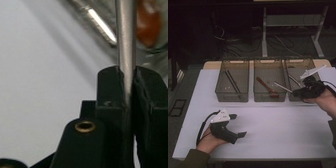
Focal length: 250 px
Estimate depth: the metal spoon at (124, 5). [millimetres] 85 mm
Check if the point at (119, 98) is closer to camera than the point at (10, 24). Reply YES or NO. YES
For my depth test, please say which of the point at (147, 22) and the point at (149, 166) is the farther object. The point at (147, 22)
